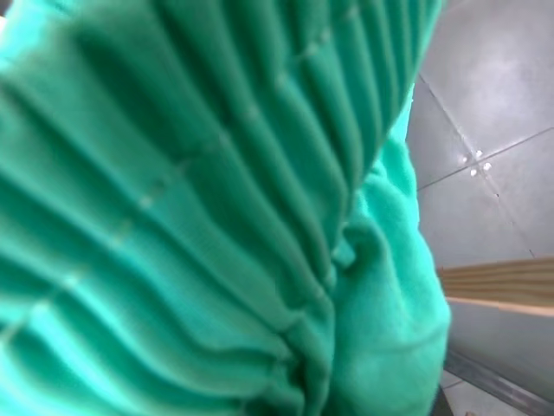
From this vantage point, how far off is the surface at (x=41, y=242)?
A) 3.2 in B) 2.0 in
A
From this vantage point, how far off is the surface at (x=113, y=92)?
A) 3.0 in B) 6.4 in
A
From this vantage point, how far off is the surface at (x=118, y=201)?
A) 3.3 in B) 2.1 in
A
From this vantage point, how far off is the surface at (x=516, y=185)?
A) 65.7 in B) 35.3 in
B
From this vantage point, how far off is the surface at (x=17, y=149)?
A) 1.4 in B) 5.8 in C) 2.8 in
C
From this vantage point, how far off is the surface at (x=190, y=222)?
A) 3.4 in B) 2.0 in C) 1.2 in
A
